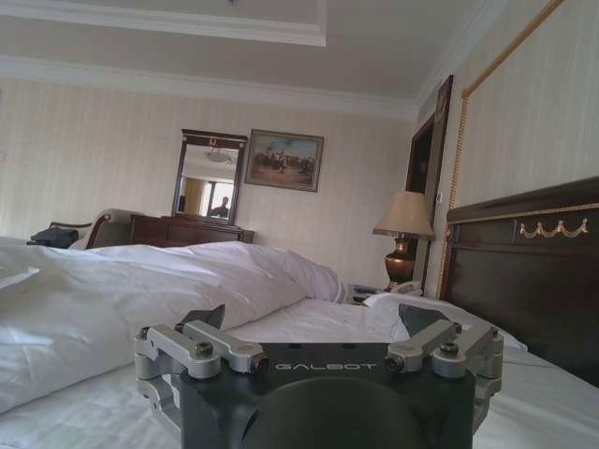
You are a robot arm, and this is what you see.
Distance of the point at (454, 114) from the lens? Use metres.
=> about 2.54 m
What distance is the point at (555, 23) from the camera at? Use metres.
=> about 1.40 m
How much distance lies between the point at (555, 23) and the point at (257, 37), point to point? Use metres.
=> about 2.23 m
